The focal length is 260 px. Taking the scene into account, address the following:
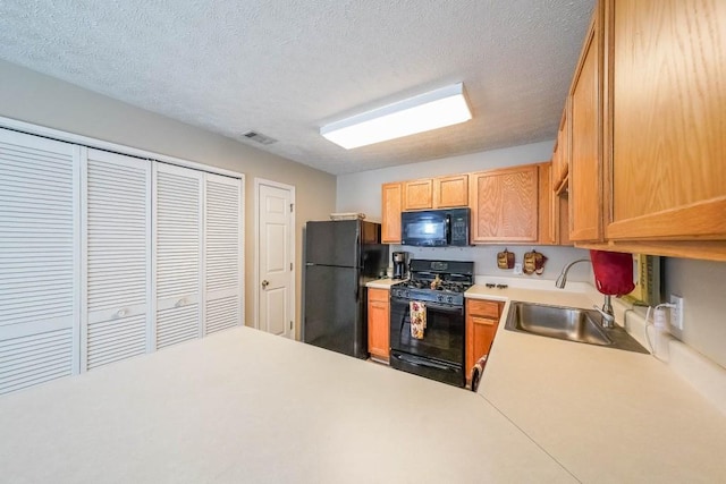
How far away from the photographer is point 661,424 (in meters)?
0.72

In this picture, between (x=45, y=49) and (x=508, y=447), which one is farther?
(x=45, y=49)

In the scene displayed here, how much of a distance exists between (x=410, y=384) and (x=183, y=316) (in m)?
2.29

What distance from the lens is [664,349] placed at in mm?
1084

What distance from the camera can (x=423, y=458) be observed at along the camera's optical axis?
568 millimetres

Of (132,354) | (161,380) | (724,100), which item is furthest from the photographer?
(132,354)

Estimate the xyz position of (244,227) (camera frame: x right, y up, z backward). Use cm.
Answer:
(-127, 16, -283)

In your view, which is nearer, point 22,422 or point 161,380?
point 22,422

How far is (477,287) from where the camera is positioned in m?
2.83

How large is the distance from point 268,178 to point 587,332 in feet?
10.4

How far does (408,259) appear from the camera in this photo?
3473 mm

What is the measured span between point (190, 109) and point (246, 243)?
1329 millimetres

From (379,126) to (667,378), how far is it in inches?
81.4

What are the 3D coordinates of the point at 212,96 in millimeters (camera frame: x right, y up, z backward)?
(-1080, 1043, -1896)

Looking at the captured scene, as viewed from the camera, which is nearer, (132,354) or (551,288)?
(132,354)

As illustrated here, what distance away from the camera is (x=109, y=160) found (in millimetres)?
1910

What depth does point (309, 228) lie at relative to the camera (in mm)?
3375

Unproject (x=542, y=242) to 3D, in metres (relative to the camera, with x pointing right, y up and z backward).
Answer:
(1.68, 0.00, -2.47)

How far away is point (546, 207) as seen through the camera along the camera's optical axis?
2441 mm

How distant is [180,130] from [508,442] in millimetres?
2947

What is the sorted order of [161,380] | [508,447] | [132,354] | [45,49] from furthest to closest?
[132,354]
[45,49]
[161,380]
[508,447]

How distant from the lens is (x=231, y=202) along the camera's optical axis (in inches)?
106

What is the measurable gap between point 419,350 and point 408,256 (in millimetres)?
1236
